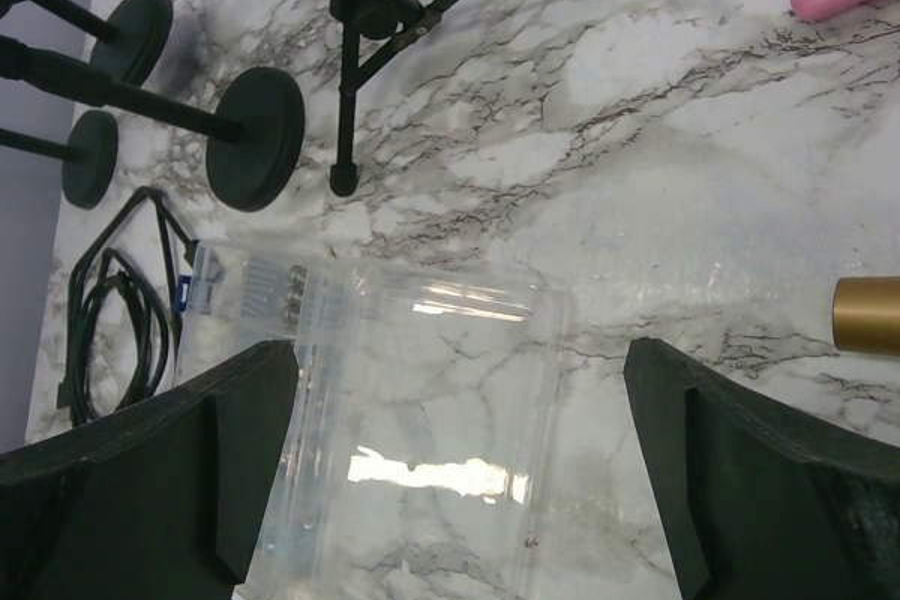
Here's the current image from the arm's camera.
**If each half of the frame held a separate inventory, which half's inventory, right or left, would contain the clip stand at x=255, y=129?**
left

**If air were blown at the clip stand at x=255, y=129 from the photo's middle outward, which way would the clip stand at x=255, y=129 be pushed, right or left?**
left

